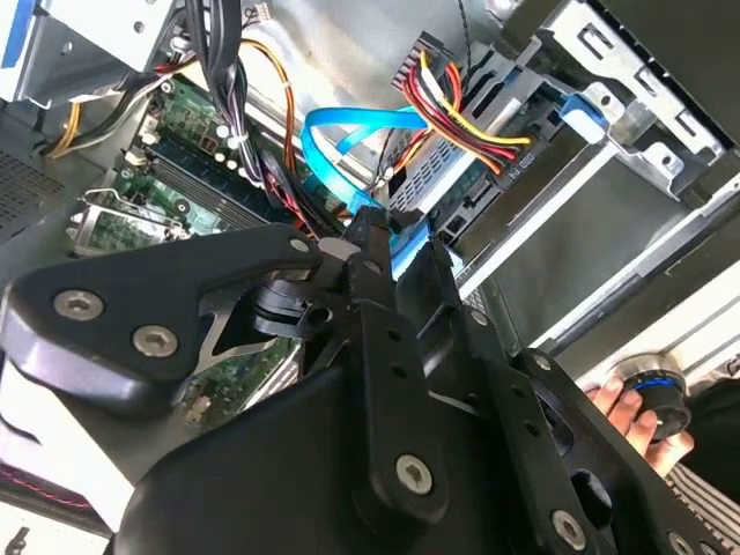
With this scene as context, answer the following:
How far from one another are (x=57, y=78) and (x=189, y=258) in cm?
14.8

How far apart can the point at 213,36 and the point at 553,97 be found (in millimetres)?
140

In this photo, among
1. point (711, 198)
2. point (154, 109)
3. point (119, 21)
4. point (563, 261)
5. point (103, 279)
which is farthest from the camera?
point (154, 109)

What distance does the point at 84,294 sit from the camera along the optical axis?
7.0 centimetres

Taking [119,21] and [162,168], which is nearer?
[119,21]

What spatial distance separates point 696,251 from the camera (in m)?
0.17

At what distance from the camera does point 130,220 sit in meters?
0.35

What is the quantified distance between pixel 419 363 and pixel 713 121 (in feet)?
0.48

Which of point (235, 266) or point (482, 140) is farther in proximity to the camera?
point (482, 140)

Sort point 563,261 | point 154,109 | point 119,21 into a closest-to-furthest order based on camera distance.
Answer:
point 119,21, point 563,261, point 154,109

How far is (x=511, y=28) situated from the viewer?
14.1 cm

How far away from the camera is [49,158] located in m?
0.31

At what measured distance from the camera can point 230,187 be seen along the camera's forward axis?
310mm

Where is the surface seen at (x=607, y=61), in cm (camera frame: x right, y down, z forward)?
(7.6, -6.8, 14.5)

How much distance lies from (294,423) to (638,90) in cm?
15.3

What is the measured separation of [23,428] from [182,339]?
28 millimetres

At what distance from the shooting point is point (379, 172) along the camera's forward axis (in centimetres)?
28.0

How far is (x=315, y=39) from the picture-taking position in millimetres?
295

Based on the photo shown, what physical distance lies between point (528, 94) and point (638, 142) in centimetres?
4.6

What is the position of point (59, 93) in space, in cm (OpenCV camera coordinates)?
(-12.2, -7.2, 17.9)

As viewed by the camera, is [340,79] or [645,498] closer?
[645,498]

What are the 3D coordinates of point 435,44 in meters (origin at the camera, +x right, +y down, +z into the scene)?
(0.026, -0.087, 0.173)

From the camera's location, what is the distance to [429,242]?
152 millimetres
